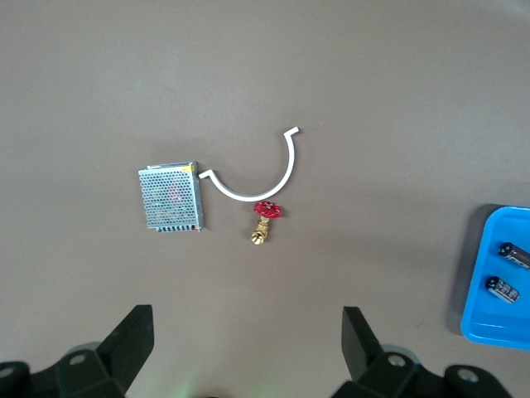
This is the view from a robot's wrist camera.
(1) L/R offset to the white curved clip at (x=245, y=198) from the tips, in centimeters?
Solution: The left-right offset of the white curved clip at (x=245, y=198) with respect to the end effector is 3.1 centimeters left.
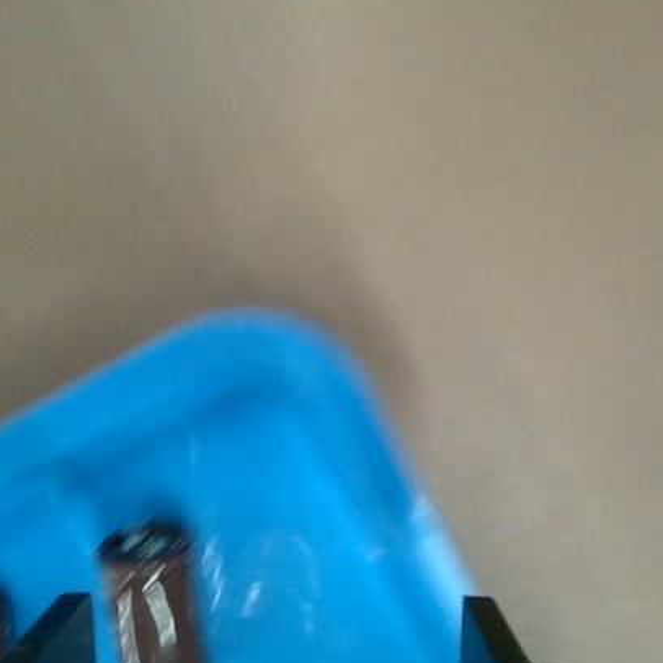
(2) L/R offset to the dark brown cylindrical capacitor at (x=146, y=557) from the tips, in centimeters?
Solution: The left-right offset of the dark brown cylindrical capacitor at (x=146, y=557) with respect to the end effector is 3.8 centimeters left.
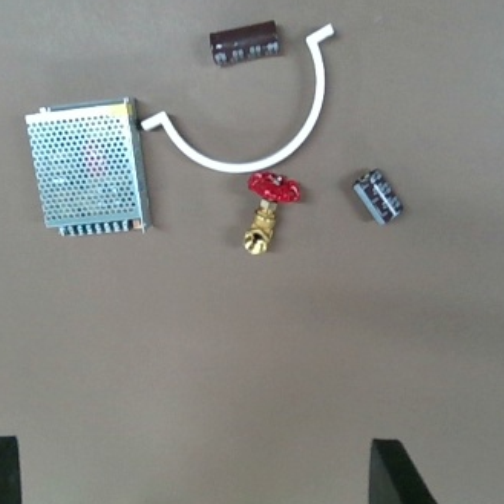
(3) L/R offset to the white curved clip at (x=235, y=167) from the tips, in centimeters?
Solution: The left-right offset of the white curved clip at (x=235, y=167) with respect to the end effector is 1.3 centimeters right.
